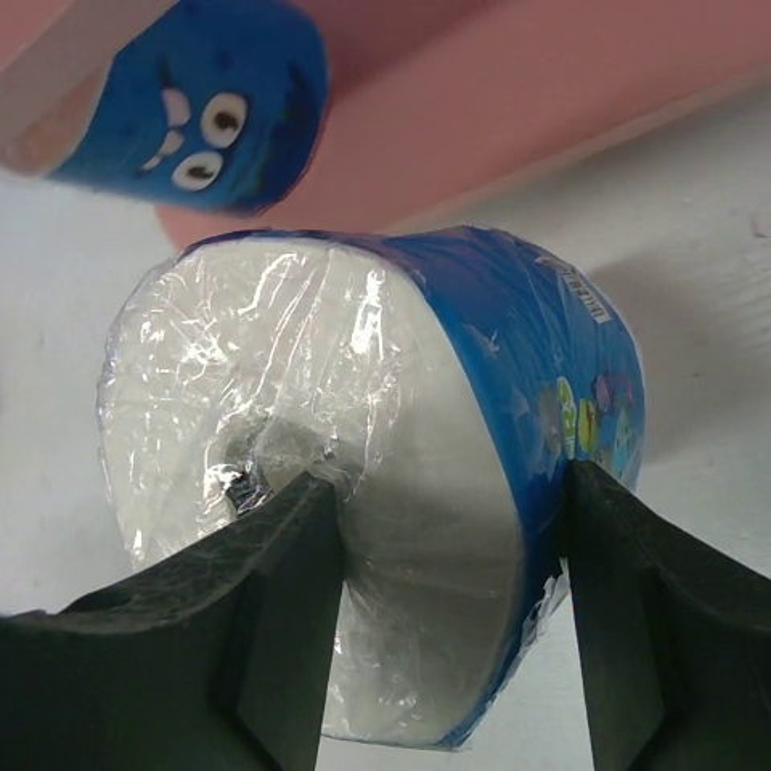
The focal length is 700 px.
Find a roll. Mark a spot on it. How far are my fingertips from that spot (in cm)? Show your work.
Where the fingertips would meet: at (455, 470), depth: about 14.9 cm
Roll: at (412, 365), depth: about 12.5 cm
Forward = object depth - fingertip depth = 12.5 - 14.9 = -2.4 cm
Right of the fingertips: about -0.7 cm
Down from the fingertips: about -2.2 cm
Total distance = sqrt(forward^2 + right^2 + down^2) = sqrt((-2.4)^2 + (-0.7)^2 + (-2.2)^2) = 3.3 cm
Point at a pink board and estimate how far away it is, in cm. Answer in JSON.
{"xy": [492, 87], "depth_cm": 27.5}
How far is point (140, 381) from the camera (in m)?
0.156
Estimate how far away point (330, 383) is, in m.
0.134
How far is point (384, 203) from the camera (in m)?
0.305
